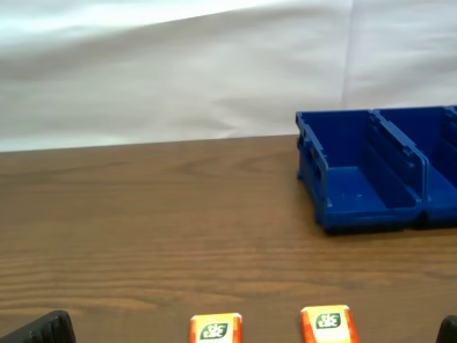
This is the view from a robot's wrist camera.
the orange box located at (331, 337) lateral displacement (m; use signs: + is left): -0.053
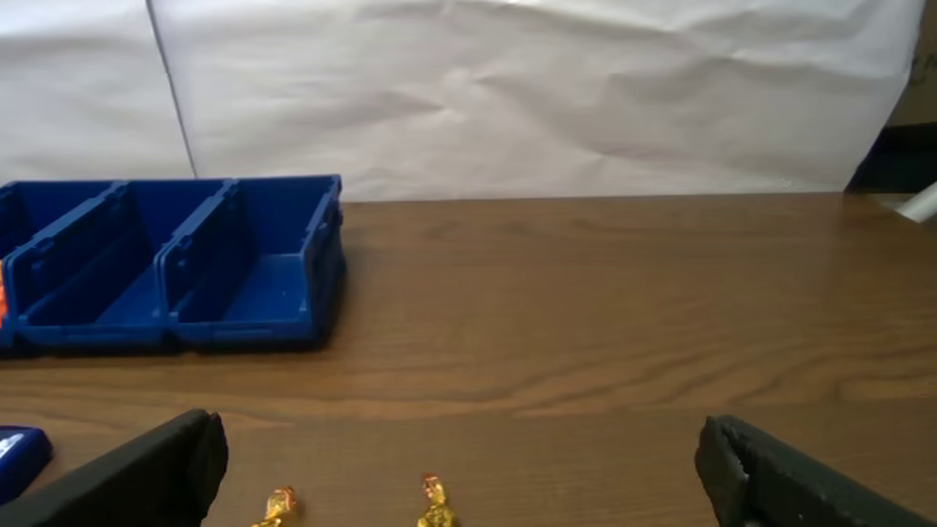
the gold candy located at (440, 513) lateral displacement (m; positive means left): +0.015
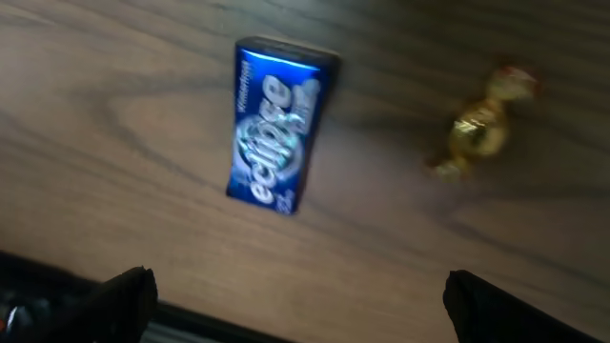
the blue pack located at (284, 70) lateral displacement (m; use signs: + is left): +0.008
